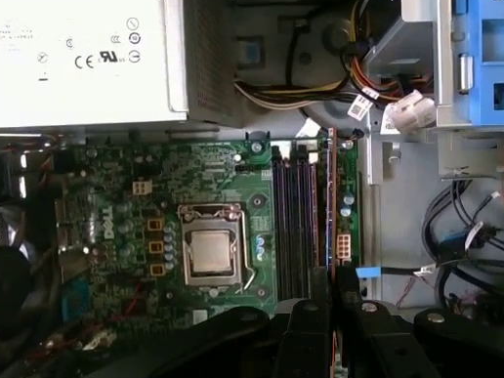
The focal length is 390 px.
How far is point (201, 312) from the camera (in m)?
0.315
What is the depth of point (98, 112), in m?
0.164
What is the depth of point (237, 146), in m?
0.307
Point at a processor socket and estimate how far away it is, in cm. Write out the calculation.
Pixel: (213, 227)
Edge pixels: (212, 204), (220, 286)
Size in the image = √((220 - 212)² + (286 - 204)²) = 82 px
Physical size ≈ 6.6 cm
Depth = focal length · physical size / size in the image = 390 · 6.6 / 82 = 31.4 cm
